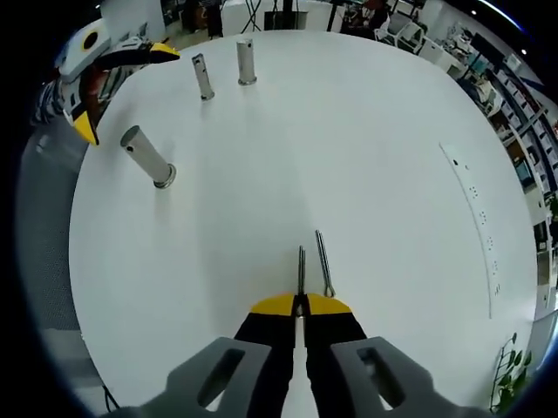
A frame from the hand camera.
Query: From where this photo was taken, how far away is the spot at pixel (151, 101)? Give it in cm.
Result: The spot at pixel (151, 101) sits about 18.6 cm away.
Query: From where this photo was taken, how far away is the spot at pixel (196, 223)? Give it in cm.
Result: The spot at pixel (196, 223) sits about 13.5 cm away.
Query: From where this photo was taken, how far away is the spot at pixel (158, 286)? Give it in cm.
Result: The spot at pixel (158, 286) sits about 11.5 cm away.
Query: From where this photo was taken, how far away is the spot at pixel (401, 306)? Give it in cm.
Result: The spot at pixel (401, 306) sits about 12.4 cm away.
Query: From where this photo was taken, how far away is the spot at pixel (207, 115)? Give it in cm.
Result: The spot at pixel (207, 115) sits about 17.4 cm away.
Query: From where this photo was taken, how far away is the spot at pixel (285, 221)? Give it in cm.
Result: The spot at pixel (285, 221) sits about 14.1 cm away.
